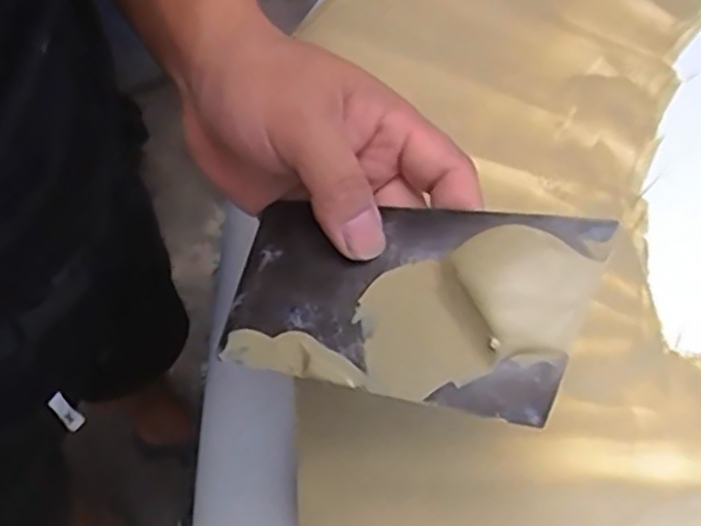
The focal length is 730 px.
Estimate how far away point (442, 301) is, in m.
0.26
